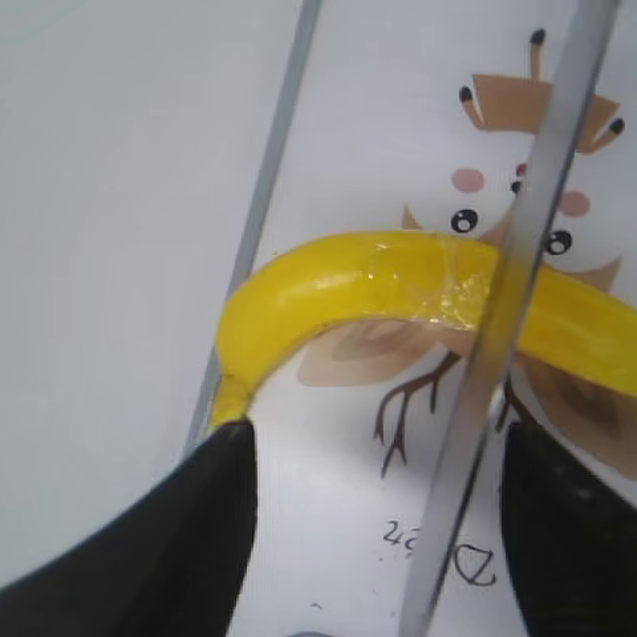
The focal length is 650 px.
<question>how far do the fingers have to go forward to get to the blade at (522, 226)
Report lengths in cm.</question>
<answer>Roughly 15.1cm.</answer>
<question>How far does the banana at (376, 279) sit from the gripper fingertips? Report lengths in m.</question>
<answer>Roughly 0.125m.</answer>
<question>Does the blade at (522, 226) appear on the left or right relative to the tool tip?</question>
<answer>Right.</answer>
